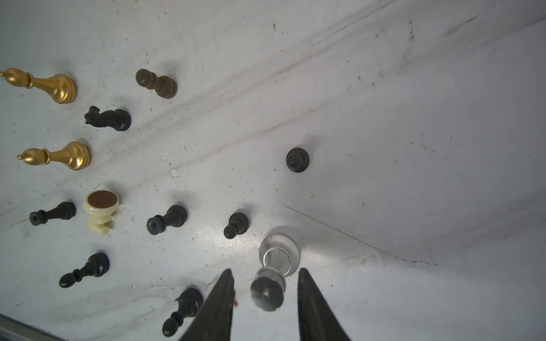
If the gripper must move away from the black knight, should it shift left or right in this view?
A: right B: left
A
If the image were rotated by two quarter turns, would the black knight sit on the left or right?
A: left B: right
B
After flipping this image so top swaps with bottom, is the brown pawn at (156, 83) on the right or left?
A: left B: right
A
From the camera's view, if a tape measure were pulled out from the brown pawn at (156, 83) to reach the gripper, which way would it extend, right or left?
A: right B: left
A
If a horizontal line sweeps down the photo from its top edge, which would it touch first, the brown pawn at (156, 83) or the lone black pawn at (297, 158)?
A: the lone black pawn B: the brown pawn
B
